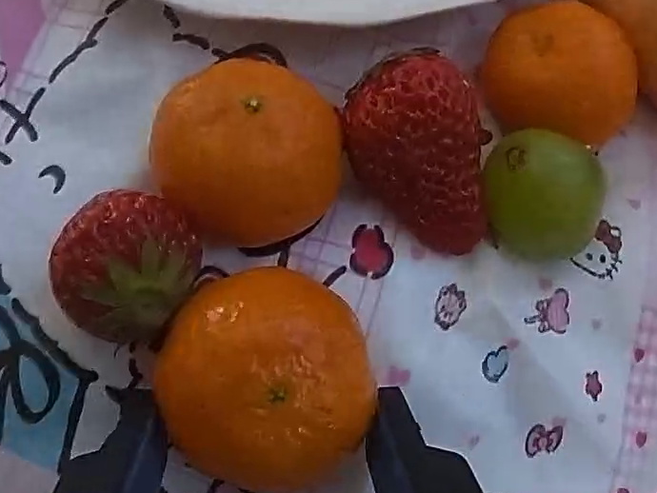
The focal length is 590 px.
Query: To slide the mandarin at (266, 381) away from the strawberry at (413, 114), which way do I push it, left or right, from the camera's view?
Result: Left.
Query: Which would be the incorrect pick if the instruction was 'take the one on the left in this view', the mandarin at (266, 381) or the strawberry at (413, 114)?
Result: The strawberry.
